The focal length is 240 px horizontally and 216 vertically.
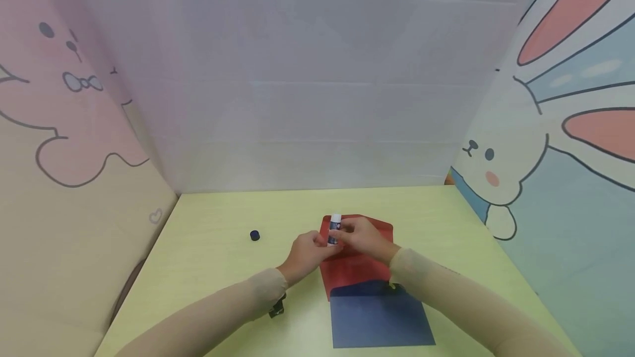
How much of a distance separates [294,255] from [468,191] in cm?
63.7

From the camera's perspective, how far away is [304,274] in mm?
469

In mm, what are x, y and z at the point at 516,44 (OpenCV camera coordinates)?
(477, -357, 570)

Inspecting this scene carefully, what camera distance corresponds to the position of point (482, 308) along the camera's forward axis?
0.371m

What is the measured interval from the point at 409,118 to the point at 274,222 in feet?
1.739

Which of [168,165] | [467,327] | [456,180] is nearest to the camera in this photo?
[467,327]

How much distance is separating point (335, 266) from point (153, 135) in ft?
2.165

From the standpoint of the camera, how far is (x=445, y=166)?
0.835 meters

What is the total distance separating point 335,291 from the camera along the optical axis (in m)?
0.575

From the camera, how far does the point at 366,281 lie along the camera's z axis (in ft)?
1.885

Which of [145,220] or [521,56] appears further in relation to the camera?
[145,220]

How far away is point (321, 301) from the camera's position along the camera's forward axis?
0.567 m

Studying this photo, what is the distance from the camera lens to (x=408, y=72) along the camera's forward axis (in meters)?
0.634

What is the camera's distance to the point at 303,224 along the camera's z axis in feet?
2.353

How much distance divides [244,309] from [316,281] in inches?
9.27

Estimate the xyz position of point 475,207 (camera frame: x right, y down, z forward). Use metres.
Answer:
(0.501, 0.103, 0.756)

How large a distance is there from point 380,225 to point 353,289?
0.738 feet

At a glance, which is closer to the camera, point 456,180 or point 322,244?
point 322,244

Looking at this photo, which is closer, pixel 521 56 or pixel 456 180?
pixel 521 56

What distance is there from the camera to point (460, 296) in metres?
0.383

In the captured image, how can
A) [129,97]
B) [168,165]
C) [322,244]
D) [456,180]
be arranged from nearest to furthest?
[322,244] < [129,97] < [168,165] < [456,180]

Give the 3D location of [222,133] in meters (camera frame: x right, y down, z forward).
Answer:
(-0.272, -0.142, 0.669)

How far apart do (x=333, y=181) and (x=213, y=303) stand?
0.516 meters
